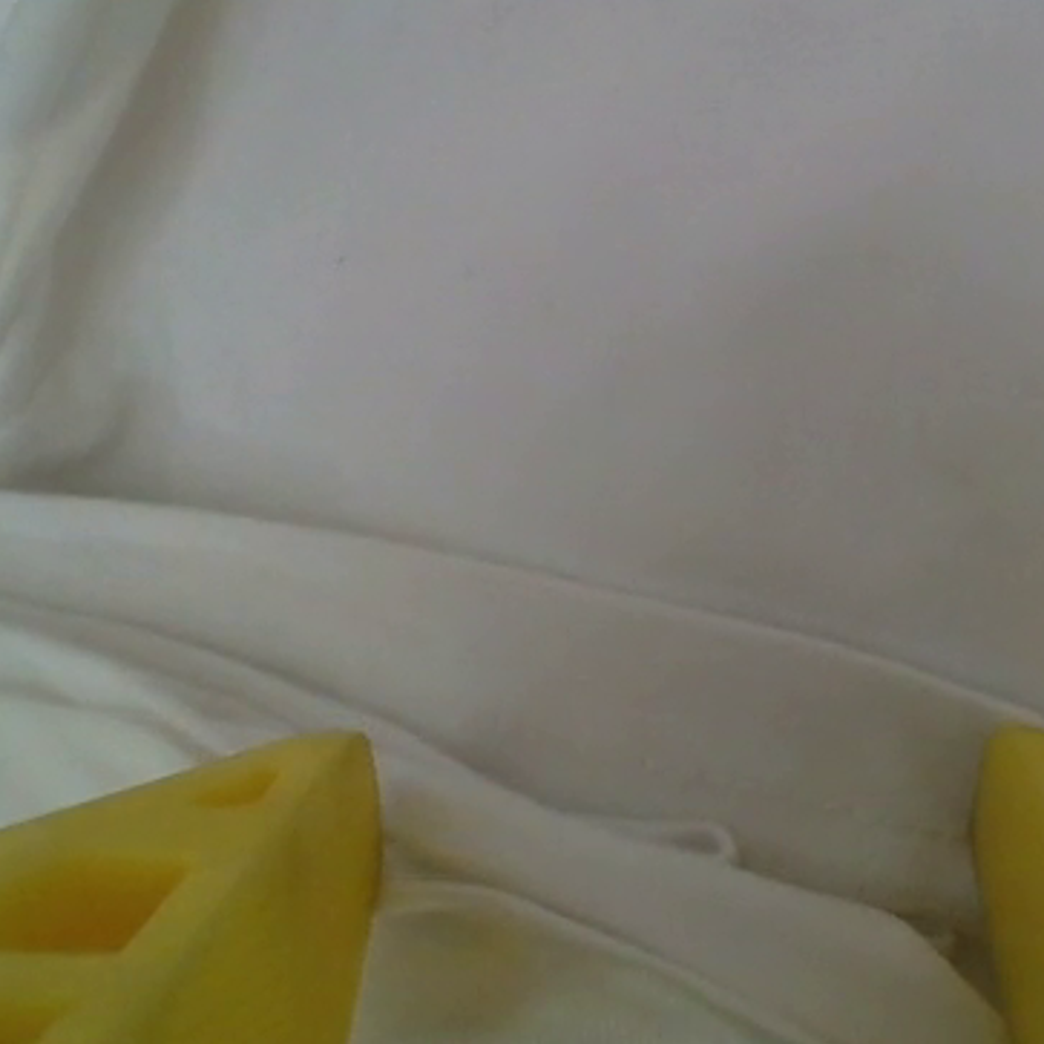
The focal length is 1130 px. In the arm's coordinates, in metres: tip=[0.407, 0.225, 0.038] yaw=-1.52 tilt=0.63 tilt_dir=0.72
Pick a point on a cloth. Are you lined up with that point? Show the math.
Cloth: pixel (844, 176)
Going straight down, the gripper lands at: (729, 744)
Offset right in the picture ≈ 0.009 m
Offset up in the picture ≈ 0.053 m
Picture right, in the arm's axes = (cos(yaw), sin(yaw)) = (cos(-1.52), sin(-1.52)) = (0.051, -0.999)
Picture up, in the arm's axes = (-sin(yaw), cos(yaw)) = (0.999, 0.051)
Move = offset right × picture right + offset up × picture up = 0.009 × (0.051, -0.999) + 0.053 × (0.999, 0.051) = (0.053, -0.006) m
Goal = tip + move = (0.407, 0.225) + (0.053, -0.006) = (0.460, 0.219) m
Length of the move = √(0.053² + (-0.006)²) = 0.053 m
Lined up (within 0.02 m)? 0.053 ≥ 0.02, so no
